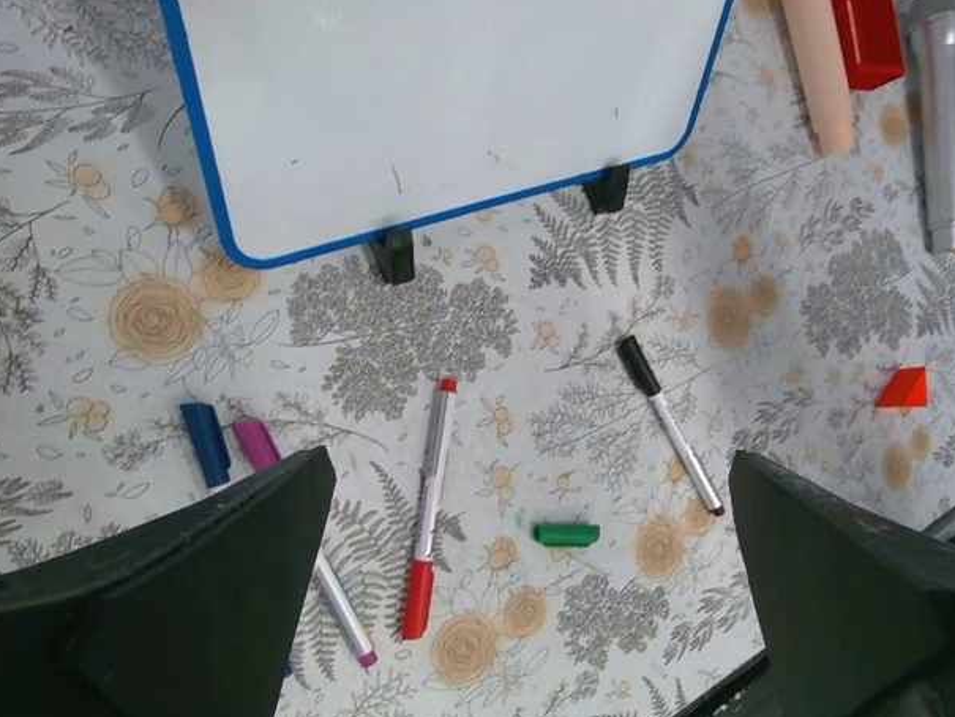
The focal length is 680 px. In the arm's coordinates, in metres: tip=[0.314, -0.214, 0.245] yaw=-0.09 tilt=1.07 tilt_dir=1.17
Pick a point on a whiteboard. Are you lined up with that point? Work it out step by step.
Whiteboard: pixel (396, 111)
Spot straight below the gripper: (315, 460)
Gap right in the image ≈ 0.016 m
Gap up in the image ≈ 0.160 m
Image right, in the arm's axes = (cos(yaw), sin(yaw)) = (cos(-0.09), sin(-0.09)) = (0.996, -0.090)
Image up, in the arm's axes = (-sin(yaw), cos(yaw)) = (0.090, 0.996)
Move = gap right * image right + gap up * image up = 0.016 * (0.996, -0.090) + 0.160 * (0.090, 0.996) = (0.030, 0.158) m
Goal = tip + move = (0.314, -0.214) + (0.030, 0.158) = (0.344, -0.056) m
Length of the move = sqrt(0.030^2 + 0.158^2) = 0.161 m
Lined up (within 0.02 m)? 0.161 >= 0.02, so no
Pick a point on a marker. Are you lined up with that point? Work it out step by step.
Marker: pixel (629, 348)
Spot straight below the gripper: (315, 460)
Gap right in the image ≈ 0.192 m
Gap up in the image ≈ 0.073 m
Image right, in the arm's axes = (cos(yaw), sin(yaw)) = (cos(-0.09), sin(-0.09)) = (0.996, -0.090)
Image up, in the arm's axes = (-sin(yaw), cos(yaw)) = (0.090, 0.996)
Move = gap right * image right + gap up * image up = 0.192 * (0.996, -0.090) + 0.073 * (0.090, 0.996) = (0.198, 0.055) m
Goal = tip + move = (0.314, -0.214) + (0.198, 0.055) = (0.512, -0.159) m
Length of the move = sqrt(0.198^2 + 0.055^2) = 0.205 m
Lined up (within 0.02 m)? 0.205 >= 0.02, so no
